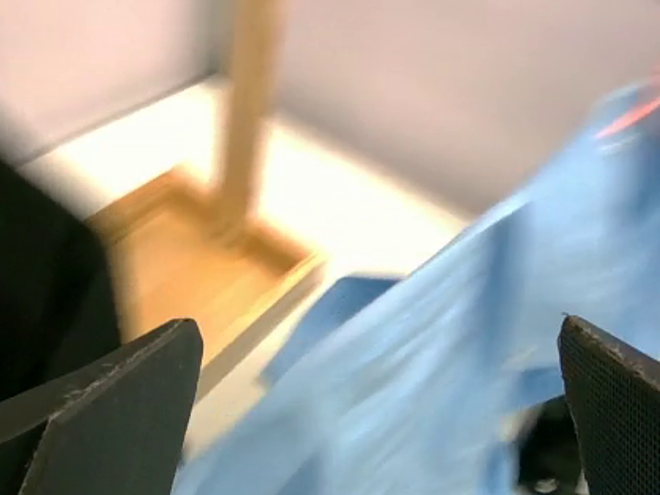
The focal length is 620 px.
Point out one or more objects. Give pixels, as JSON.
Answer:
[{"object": "blurred shirt", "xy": [471, 379]}]

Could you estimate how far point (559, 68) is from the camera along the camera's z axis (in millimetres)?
770

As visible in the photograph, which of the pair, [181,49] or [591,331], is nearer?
[591,331]

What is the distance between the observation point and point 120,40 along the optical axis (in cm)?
93.2

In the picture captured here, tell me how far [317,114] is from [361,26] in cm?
17.5

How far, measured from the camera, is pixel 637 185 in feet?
1.05

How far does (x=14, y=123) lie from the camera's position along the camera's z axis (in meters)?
0.85

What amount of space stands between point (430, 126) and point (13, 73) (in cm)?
56.7

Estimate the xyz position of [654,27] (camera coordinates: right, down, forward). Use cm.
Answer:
(37.4, -25.4, 68.5)

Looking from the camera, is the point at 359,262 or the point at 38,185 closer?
the point at 38,185

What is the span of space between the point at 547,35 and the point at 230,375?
56.0 centimetres

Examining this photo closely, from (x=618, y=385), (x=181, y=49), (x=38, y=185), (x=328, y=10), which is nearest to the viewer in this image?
(x=618, y=385)

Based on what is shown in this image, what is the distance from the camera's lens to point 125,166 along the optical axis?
0.88 m

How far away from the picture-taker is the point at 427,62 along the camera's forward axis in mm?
868

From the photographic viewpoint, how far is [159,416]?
0.413ft

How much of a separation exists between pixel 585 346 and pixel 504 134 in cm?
77.8

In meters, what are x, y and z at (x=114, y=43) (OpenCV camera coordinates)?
(-0.317, -0.300, 0.925)

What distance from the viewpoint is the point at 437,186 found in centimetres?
96.6
